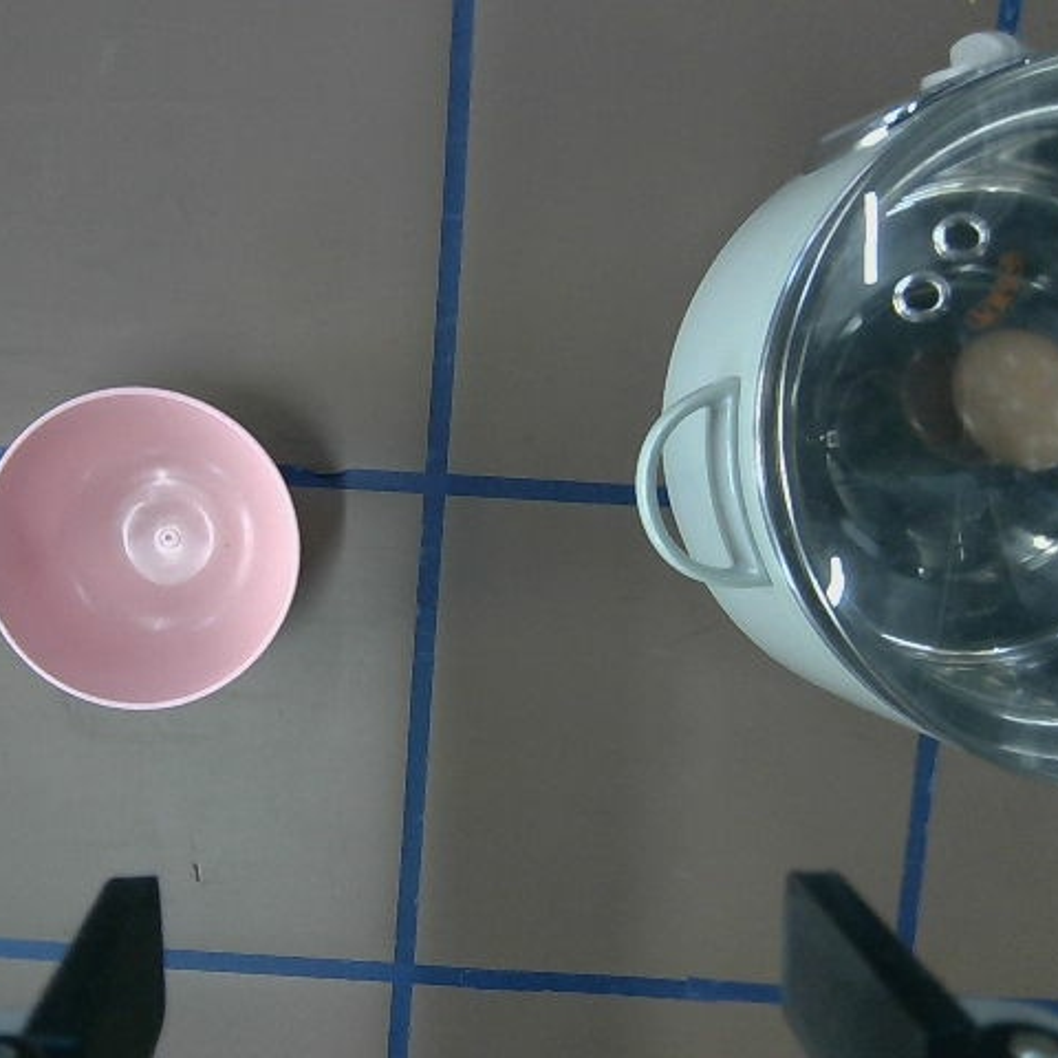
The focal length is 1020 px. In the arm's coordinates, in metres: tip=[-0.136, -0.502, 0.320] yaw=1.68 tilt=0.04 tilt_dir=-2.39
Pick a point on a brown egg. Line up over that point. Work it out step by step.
Brown egg: pixel (1021, 391)
Going straight down, the gripper lands at: (429, 604)
Error right in the picture ≈ 0.240 m
Error up in the picture ≈ 0.092 m
Picture right, in the arm's axes = (cos(yaw), sin(yaw)) = (cos(1.68), sin(1.68)) = (-0.109, 0.994)
Picture up, in the arm's axes = (-sin(yaw), cos(yaw)) = (-0.994, -0.109)
Move = error right × picture right + error up × picture up = 0.240 × (-0.109, 0.994) + 0.092 × (-0.994, -0.109) = (-0.118, 0.229) m
Goal = tip + move = (-0.136, -0.502) + (-0.118, 0.229) = (-0.254, -0.273) m
Length of the move = √((-0.118)² + 0.229²) = 0.258 m
Lined up before the move (within 0.02 m)? 0.258 ≥ 0.02, so no
